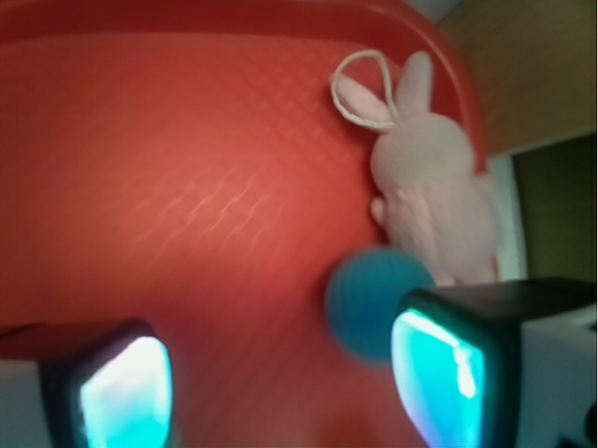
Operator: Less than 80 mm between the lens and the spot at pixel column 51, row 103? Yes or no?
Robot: No.
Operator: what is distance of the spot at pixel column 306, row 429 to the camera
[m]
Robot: Approximately 0.124 m.
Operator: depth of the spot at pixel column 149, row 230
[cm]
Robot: Approximately 11.5 cm.
